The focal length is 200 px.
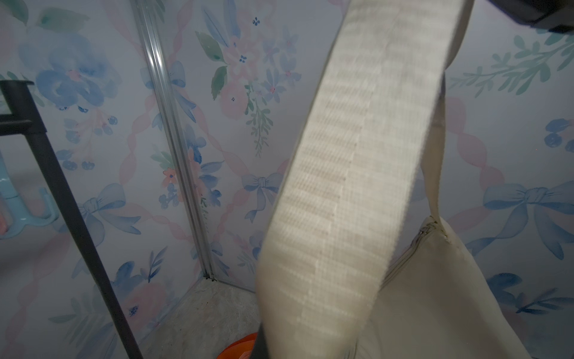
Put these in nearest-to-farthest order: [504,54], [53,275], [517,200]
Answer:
1. [504,54]
2. [517,200]
3. [53,275]

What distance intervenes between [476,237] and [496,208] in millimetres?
69

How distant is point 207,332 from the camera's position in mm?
578

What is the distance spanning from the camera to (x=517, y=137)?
1.107 feet

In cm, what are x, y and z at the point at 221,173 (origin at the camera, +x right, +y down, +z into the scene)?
(-19.3, -2.8, 63.0)

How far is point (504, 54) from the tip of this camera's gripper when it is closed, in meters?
0.463

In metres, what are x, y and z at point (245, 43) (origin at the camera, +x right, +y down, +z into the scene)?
(-0.086, -0.299, 0.458)

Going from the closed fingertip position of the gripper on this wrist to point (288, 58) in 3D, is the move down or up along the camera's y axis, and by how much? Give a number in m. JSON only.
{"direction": "up", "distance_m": 0.300}

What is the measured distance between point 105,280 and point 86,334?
0.338 meters

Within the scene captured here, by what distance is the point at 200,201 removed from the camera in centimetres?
71.4

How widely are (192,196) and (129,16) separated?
0.481m

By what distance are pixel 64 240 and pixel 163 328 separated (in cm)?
36.0

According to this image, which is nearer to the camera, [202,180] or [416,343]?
[416,343]

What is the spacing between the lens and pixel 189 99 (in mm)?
577

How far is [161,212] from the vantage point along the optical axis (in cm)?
62.2

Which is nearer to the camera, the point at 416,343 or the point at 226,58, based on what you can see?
the point at 416,343

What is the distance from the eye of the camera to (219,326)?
59.3 cm

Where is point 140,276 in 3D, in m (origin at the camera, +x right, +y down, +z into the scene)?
(-0.410, 0.251, 0.576)

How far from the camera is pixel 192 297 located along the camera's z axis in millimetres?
692

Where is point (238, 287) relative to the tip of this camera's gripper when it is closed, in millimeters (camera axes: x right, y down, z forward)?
(-157, 297, 616)

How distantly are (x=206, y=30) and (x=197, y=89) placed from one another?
0.441ft

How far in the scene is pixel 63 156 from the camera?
41.7 centimetres

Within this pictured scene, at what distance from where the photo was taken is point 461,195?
1.308 feet

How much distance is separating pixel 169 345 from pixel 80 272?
0.592 metres

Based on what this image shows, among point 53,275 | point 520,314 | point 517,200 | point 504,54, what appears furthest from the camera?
point 520,314

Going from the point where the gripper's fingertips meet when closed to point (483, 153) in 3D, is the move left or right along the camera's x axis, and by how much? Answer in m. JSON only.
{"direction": "right", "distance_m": 0.363}

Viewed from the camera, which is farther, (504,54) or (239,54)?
(239,54)
